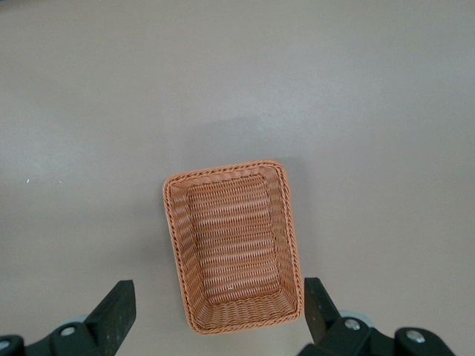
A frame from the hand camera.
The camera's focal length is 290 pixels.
### distance from camera to the basket?
61.9 cm.

### Let's figure out how wide the basket is.
24.1 cm.

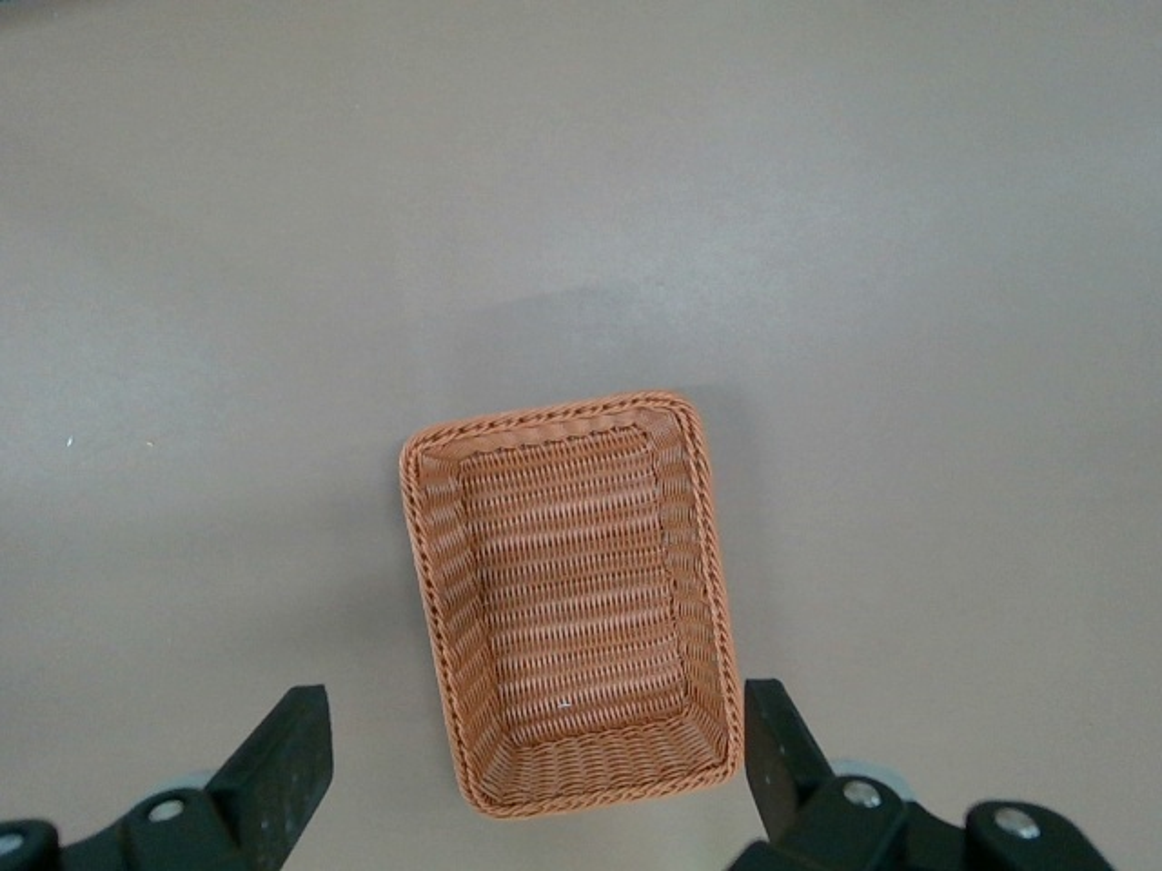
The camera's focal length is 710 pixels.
### distance from camera to the basket?
61.9 cm.

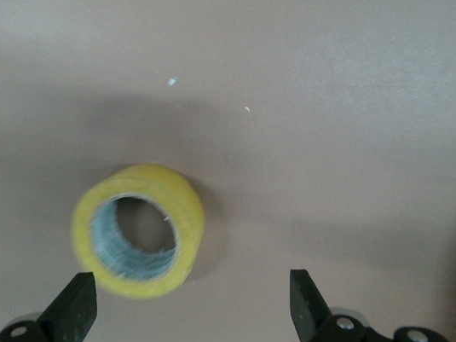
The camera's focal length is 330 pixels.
### distance from camera to the tape?
28.8 cm.

